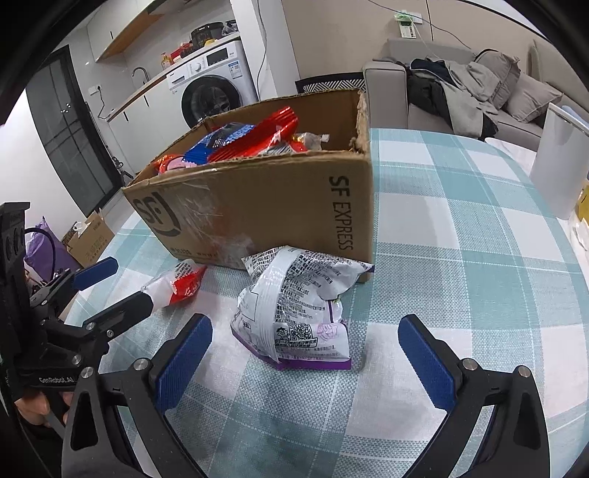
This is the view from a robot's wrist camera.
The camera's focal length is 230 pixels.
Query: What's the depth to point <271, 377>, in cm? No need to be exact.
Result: 15 cm
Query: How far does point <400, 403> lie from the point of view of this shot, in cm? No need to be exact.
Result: 12 cm
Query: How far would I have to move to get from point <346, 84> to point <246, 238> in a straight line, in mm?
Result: 2374 mm
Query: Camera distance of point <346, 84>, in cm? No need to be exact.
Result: 176 cm
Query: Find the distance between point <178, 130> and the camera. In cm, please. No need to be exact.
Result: 170 cm
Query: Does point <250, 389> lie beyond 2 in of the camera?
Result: yep
